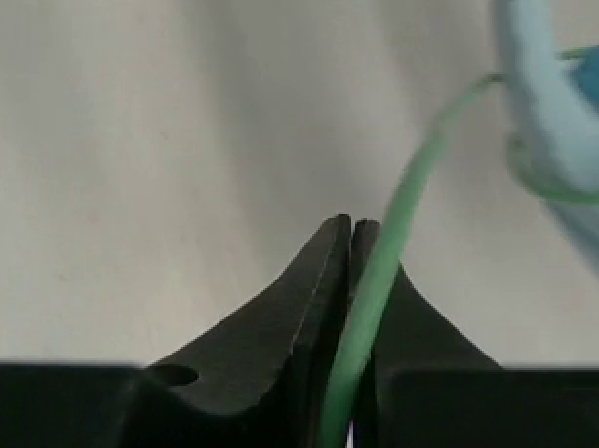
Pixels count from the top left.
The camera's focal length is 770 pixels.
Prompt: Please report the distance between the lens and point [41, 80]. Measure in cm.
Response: 39.6 cm, roughly.

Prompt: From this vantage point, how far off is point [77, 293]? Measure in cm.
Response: About 39.6 cm.

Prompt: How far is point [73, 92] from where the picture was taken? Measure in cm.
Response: 40.0 cm or so.

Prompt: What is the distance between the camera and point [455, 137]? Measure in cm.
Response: Roughly 47.3 cm from the viewpoint.

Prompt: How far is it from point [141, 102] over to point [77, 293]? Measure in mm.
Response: 103 mm

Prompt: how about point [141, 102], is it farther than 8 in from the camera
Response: yep

